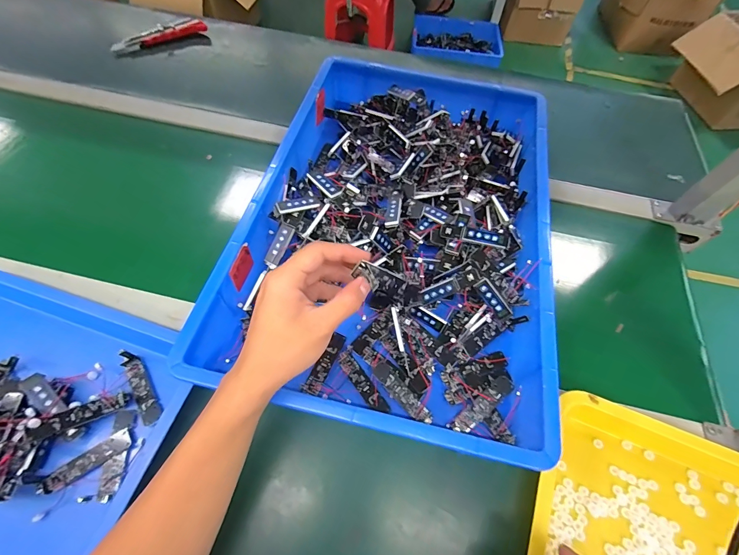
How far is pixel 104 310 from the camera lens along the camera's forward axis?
1.605ft

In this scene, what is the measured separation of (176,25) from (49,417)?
0.772m

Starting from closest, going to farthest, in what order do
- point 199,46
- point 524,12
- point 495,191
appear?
point 495,191, point 199,46, point 524,12

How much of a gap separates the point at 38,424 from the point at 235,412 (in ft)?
0.752

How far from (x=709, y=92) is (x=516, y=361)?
2519mm

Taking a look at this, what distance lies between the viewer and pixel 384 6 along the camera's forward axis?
1.749 m

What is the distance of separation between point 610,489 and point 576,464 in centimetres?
3.6

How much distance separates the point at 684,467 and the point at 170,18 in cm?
114.7

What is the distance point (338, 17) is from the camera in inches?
77.04

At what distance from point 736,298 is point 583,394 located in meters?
2.106

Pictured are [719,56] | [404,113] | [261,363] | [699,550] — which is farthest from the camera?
[719,56]

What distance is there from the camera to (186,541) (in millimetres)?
258

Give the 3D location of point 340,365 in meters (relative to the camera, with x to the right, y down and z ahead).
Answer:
(-0.032, 0.099, 0.397)

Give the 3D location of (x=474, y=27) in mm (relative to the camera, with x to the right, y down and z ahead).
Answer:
(626, -1485, 2093)

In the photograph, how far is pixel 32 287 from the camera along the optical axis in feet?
1.479

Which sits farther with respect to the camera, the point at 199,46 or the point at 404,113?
the point at 199,46

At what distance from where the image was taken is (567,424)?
0.364 meters

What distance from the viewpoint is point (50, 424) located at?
1.105ft

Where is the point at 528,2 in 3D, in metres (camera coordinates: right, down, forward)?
(0.998, -1.728, 2.211)

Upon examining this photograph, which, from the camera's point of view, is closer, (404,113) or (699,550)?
(699,550)

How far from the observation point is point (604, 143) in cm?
71.3

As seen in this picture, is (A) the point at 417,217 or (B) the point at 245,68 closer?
(A) the point at 417,217

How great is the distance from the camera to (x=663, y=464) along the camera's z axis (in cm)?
36.8
